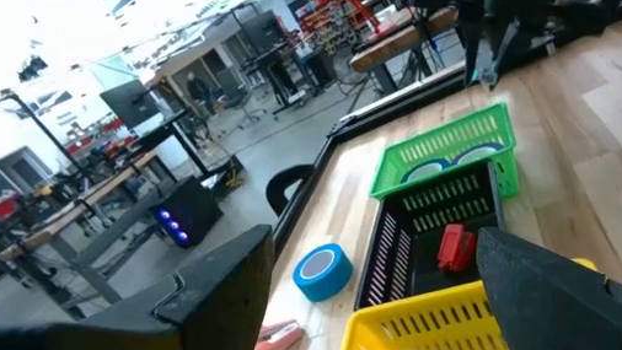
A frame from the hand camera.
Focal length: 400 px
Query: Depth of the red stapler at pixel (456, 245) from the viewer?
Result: It's roughly 0.329 m from the lens.
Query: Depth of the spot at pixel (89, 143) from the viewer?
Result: It's roughly 3.857 m from the lens.
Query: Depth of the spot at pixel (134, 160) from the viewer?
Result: It's roughly 3.602 m from the lens.
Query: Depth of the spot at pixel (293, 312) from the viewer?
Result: It's roughly 0.420 m from the lens.
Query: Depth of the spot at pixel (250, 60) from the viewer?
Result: It's roughly 4.562 m from the lens.
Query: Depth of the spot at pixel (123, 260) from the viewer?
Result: It's roughly 3.522 m from the lens.
